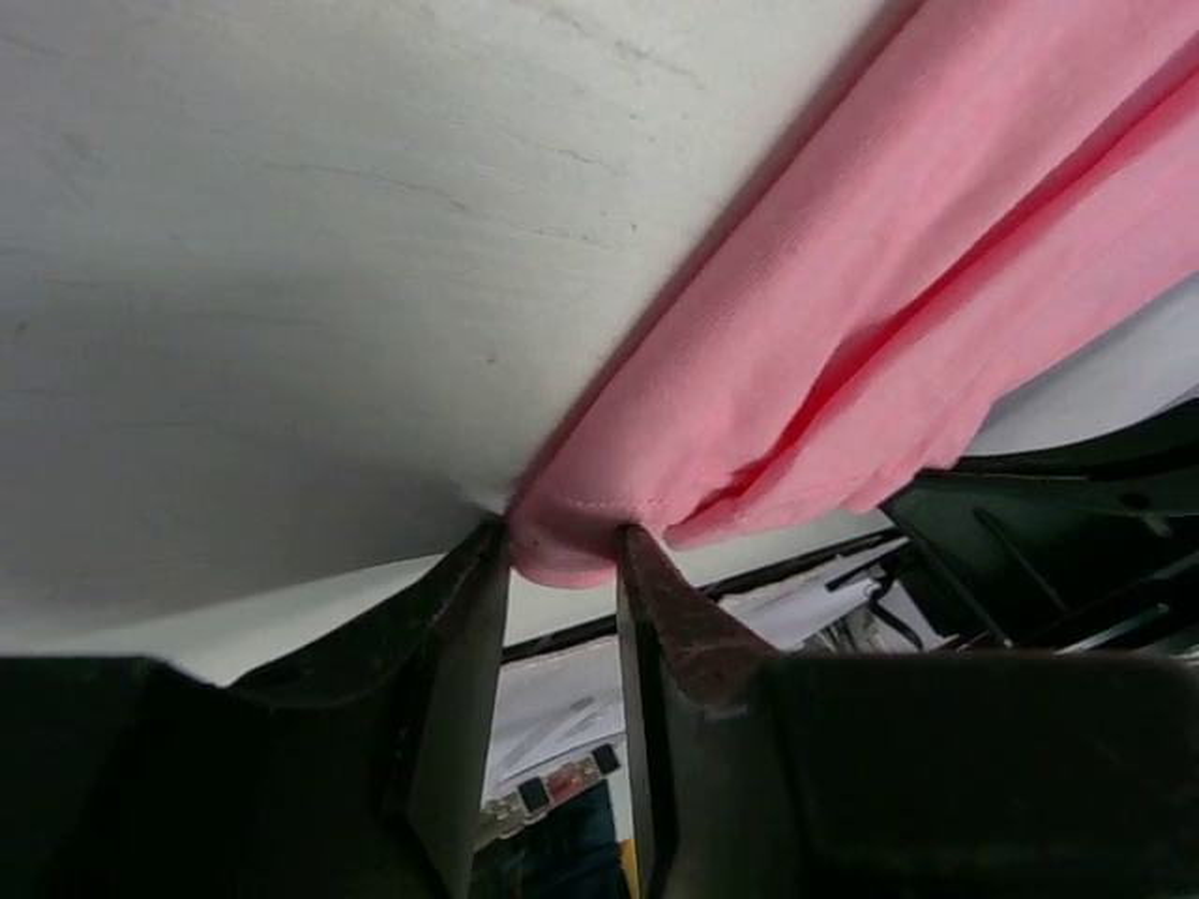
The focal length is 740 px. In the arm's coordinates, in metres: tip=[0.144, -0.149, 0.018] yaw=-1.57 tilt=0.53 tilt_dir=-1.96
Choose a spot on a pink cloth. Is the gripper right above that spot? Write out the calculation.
Pink cloth: pixel (993, 201)
Where the gripper would land: (558, 539)
Error right in the image: about 0.078 m
Error up in the image: about 0.057 m
Image right, in the arm's axes = (cos(yaw), sin(yaw)) = (cos(-1.57), sin(-1.57)) = (0.001, -1.000)
Image up, in the arm's axes = (-sin(yaw), cos(yaw)) = (1.000, 0.001)
Move = error right * image right + error up * image up = 0.078 * (0.001, -1.000) + 0.057 * (1.000, 0.001) = (0.057, -0.078) m
Goal = tip + move = (0.144, -0.149) + (0.057, -0.078) = (0.201, -0.227) m
Distance to move = sqrt(0.057^2 + (-0.078)^2) = 0.097 m
Lined up (within 0.02 m)? 0.097 >= 0.02, so no
